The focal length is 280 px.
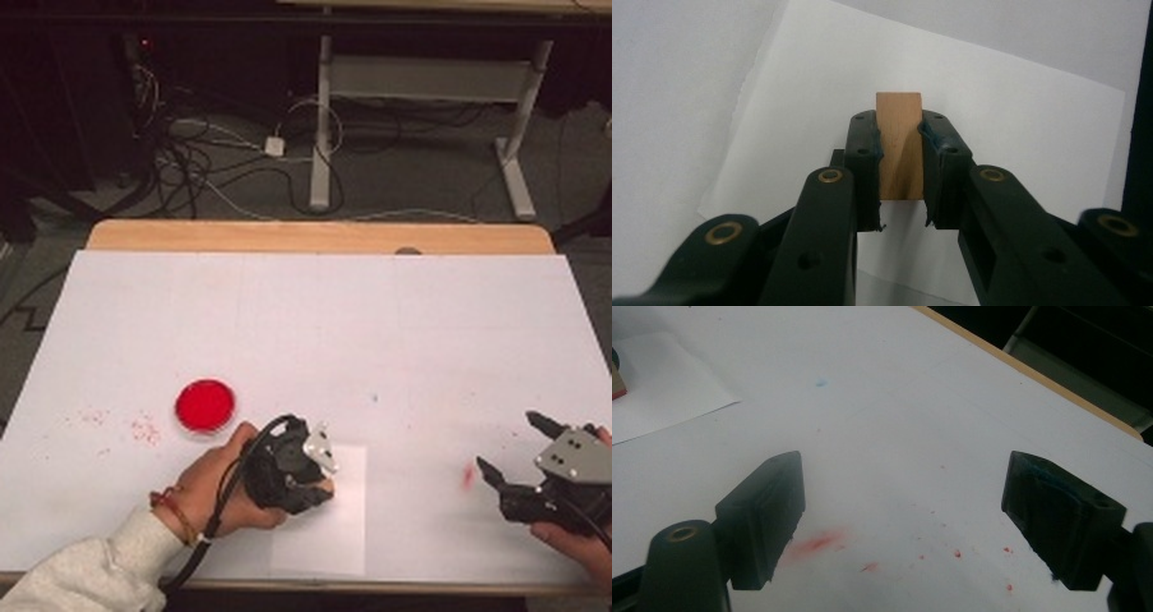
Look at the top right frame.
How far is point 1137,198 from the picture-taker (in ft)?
0.363

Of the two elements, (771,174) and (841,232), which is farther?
(771,174)

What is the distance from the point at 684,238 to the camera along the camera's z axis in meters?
0.107

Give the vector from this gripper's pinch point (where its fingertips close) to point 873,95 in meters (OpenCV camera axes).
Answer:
(-0.008, -0.019, 0.007)

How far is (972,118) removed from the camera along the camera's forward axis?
0.114 m

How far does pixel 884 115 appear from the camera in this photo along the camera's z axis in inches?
3.72

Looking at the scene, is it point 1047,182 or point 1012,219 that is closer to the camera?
point 1012,219

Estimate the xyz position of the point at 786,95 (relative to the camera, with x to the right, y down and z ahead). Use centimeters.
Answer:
(-4.0, -2.4, 11.4)

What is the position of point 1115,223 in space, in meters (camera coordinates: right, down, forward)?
(0.055, 0.017, 0.064)

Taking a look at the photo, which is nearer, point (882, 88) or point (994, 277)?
point (994, 277)

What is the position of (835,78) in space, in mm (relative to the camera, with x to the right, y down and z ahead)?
(-19, -31, 115)

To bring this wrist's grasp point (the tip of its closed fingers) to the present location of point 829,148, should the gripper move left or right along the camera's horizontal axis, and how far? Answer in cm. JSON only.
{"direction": "left", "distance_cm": 2.6}

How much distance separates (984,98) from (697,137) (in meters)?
0.119

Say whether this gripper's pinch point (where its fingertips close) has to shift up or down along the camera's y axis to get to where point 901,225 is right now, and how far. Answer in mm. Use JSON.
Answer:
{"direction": "down", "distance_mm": 33}

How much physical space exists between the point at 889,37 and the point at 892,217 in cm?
7.5

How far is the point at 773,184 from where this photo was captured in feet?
0.360

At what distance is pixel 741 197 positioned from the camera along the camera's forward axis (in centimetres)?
10.9

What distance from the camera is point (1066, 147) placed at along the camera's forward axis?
0.371ft

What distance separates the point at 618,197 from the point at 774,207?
6.2 centimetres

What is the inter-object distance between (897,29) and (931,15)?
0.017 metres

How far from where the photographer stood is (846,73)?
0.379 feet

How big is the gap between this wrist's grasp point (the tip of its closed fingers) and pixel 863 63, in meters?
0.037

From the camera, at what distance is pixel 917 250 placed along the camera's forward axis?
0.108 meters

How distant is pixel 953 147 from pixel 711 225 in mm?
64

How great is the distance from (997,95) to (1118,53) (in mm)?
57
